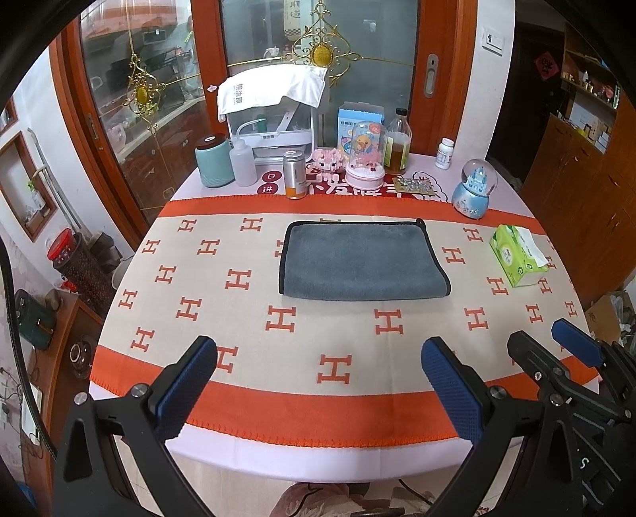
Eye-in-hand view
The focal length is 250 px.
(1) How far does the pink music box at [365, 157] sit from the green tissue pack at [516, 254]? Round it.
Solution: ~0.43 m.
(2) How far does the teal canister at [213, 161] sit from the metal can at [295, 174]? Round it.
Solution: ~0.24 m.
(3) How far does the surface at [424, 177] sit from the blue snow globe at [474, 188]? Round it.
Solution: ~0.19 m.
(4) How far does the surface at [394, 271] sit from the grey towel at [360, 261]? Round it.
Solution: ~0.06 m.
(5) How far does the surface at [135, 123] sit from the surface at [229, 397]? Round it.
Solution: ~1.12 m.
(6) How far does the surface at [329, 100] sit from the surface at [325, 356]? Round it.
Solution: ~0.76 m.
